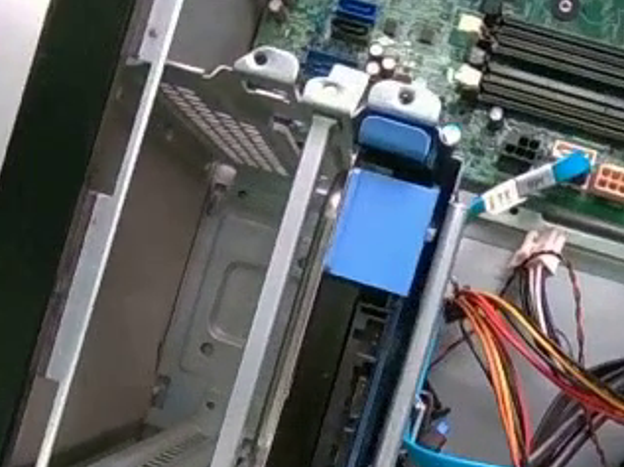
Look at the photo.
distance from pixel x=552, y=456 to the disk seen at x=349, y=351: 11.8cm
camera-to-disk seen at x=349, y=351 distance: 18.7cm
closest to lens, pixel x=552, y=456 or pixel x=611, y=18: pixel x=552, y=456
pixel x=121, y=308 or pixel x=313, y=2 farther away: pixel x=313, y=2
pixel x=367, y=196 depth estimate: 18.6cm
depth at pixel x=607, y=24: 32.4cm
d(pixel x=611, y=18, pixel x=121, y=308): 22.7cm
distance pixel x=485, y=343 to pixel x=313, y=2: 16.0cm
